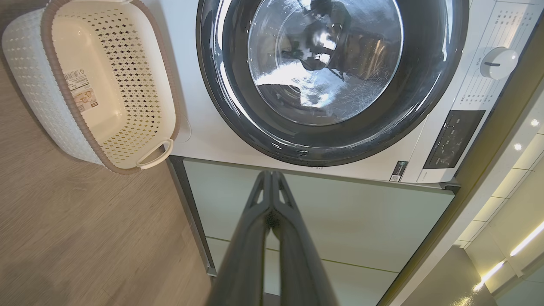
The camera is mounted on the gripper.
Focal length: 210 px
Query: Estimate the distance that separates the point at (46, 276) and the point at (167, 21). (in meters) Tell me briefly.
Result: The Euclidean distance from the point at (46, 276) to the point at (167, 21) measures 0.562m.
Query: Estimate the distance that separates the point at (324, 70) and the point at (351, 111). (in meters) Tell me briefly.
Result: The Euclidean distance from the point at (324, 70) to the point at (351, 111) measures 0.106m.
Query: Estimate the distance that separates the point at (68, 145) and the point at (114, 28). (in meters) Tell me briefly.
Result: The Euclidean distance from the point at (68, 145) to the point at (114, 28) measures 0.237m.
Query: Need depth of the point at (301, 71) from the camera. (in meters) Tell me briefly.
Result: Looking through the camera, the point at (301, 71) is about 0.451m away.
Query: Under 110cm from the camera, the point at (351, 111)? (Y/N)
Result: Y
